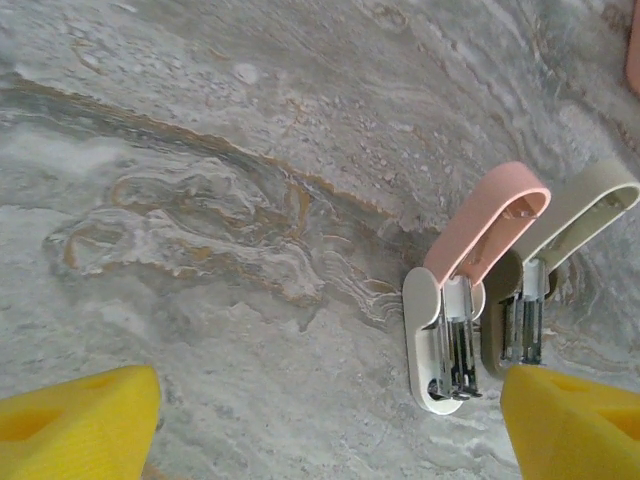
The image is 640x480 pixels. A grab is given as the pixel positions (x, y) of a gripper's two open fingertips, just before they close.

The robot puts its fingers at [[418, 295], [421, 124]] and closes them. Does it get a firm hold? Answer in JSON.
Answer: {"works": false, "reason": "slips"}

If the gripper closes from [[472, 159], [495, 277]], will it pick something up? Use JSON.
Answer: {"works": true}

